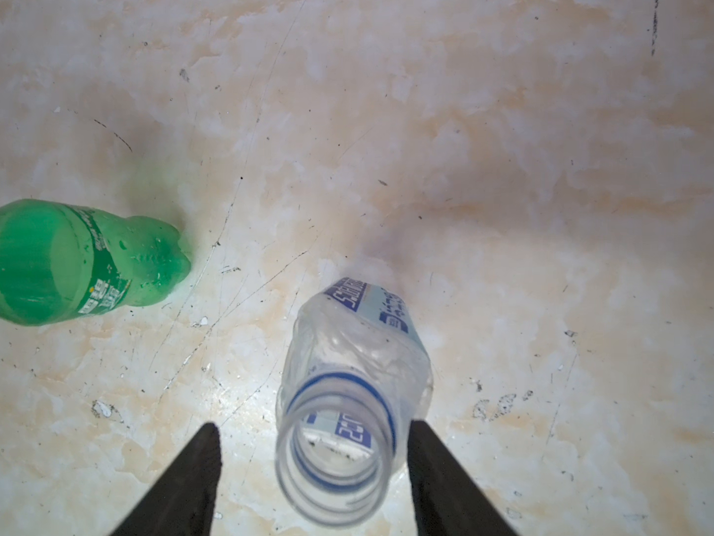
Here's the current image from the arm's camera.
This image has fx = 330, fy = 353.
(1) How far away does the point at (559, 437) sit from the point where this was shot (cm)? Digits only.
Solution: 23.2
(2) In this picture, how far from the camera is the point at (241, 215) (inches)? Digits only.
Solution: 9.7
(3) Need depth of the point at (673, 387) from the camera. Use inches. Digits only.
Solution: 8.9
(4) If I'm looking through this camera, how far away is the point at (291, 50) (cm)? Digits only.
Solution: 24.1
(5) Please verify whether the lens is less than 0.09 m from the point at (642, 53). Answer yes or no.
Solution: no
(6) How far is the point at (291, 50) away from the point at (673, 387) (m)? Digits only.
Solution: 0.324
